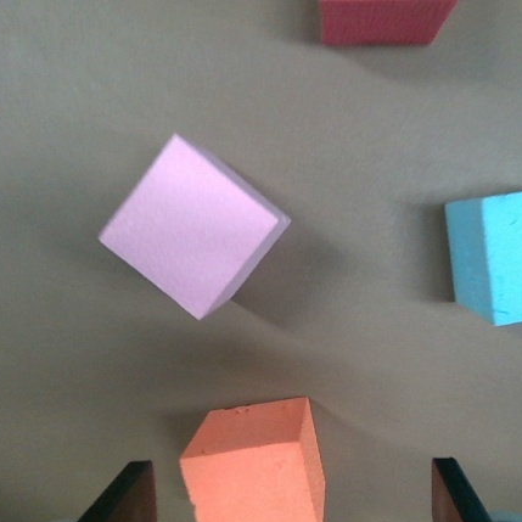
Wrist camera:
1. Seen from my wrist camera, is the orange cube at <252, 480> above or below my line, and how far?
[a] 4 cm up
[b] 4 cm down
b
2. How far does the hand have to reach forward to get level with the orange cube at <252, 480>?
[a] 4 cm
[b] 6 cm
b
